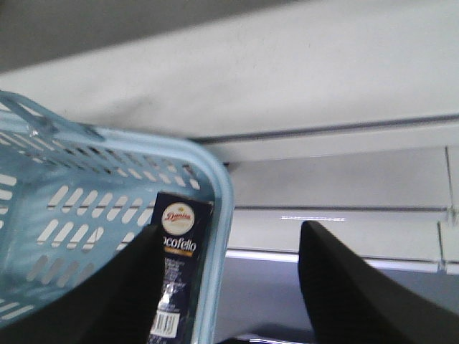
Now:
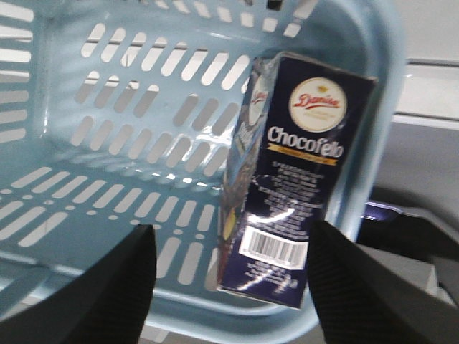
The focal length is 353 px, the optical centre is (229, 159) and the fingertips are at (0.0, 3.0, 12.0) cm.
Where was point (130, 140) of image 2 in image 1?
[76, 273]
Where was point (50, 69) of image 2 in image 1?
[20, 219]
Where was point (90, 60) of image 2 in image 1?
[53, 211]
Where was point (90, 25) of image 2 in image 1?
[57, 187]
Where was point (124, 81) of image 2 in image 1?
[77, 226]
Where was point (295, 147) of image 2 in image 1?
[165, 244]
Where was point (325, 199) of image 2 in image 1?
[189, 280]
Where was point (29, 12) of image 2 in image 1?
[13, 179]
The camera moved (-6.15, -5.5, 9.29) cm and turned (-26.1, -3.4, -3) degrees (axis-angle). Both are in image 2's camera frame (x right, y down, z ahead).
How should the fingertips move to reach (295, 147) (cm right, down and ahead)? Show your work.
In image 1: (165, 244)
Lens distortion: small
With the camera's turn undone = (165, 244) rotated by (26.1, 3.4, 3) degrees = (187, 77)
Disparity in x = 187 - 295 = -108 px
Pixels from centre = 187 - 229 = -42 px
Depth = (focal length * move right - pixels from centre * move ahead) / disparity = (353 * (-6.15) - (-42) * 9.29) / (-108) = (-2170.95 - (-390.18)) / (-108) = -1780.77 / (-108) = 16.5 cm
Right of the camera = (x - centre x) * depth / focal length = (295 - 229) * 16.5 / 353 = 3.1 cm
Down from the camera = (y - centre y) * depth / focal length = (147 - 159) * 16.5 / 353 = -0.6 cm
Offset = (right, down, depth) - fingertips = (3.1, -0.6, 16.5) - (0.0, 3.0, 12.0) = (3.1, -3.6, 4.5) cm
Between the fingers? no
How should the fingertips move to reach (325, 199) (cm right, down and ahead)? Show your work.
In image 1: (189, 280)
Lens distortion: small
With the camera's turn undone = (189, 280) rotated by (26.1, 3.4, 3) degrees = (210, 113)
Disparity in x = 210 - 325 = -115 px
Pixels from centre = 210 - 229 = -19 px
Depth = (focal length * move right - pixels from centre * move ahead) / disparity = (353 * (-6.15) - (-19) * 9.29) / (-115) = (-2170.95 - (-176.51)) / (-115) = -1994.44 / (-115) = 17.3 cm
Right of the camera = (x - centre x) * depth / focal length = (325 - 229) * 17.3 / 353 = 4.7 cm
Down from the camera = (y - centre y) * depth / focal length = (199 - 159) * 17.3 / 353 = 2.0 cm
Offset = (right, down, depth) - fingertips = (4.7, 2.0, 17.3) - (0.0, 3.0, 12.0) = (4.7, -1.0, 5.3) cm
Between the fingers? no
